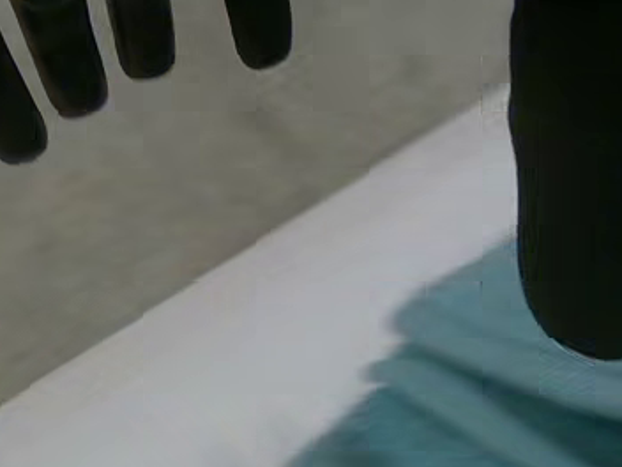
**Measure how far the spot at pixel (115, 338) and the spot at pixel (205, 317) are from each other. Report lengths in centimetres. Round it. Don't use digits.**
Ten centimetres.

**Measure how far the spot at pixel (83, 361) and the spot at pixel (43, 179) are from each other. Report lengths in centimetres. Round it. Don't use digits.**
Seventeen centimetres.

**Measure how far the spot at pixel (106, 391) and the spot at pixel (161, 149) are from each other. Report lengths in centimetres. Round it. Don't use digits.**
Twenty-four centimetres.

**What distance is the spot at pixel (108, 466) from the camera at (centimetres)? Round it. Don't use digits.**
Forty-three centimetres.

